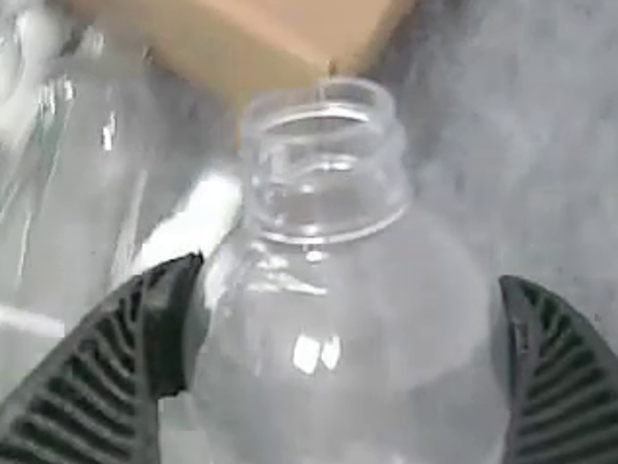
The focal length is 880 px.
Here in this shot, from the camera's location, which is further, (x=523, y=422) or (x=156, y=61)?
(x=156, y=61)

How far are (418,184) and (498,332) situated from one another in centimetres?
16.8

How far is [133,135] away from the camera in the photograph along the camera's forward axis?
0.285 metres

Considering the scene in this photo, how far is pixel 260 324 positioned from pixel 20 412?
37 millimetres

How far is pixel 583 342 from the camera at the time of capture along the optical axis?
0.115 meters

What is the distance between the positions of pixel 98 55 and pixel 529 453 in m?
0.233

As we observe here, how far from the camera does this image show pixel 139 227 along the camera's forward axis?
274 mm

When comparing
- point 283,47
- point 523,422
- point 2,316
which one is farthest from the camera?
point 2,316

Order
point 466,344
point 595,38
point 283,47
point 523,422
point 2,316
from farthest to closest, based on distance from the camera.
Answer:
point 595,38, point 2,316, point 283,47, point 466,344, point 523,422

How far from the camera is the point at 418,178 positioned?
0.290 m

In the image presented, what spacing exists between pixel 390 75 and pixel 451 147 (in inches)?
1.32

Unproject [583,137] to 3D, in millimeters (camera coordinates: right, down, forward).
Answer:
(97, -33, 304)

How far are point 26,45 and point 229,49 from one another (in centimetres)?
7.6

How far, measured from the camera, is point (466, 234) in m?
0.285

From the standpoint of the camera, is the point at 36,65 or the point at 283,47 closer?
the point at 283,47

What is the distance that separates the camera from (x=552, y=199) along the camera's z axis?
0.293m

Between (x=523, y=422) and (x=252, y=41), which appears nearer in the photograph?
(x=523, y=422)

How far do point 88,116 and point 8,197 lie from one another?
0.035 m

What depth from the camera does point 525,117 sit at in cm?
30.4

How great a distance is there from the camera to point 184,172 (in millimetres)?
281

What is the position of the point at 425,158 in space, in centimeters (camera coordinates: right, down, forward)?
(3.9, -2.5, 29.4)

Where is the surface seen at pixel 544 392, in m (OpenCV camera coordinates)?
(0.028, 0.019, 0.106)

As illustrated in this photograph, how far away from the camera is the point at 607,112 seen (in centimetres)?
30.8
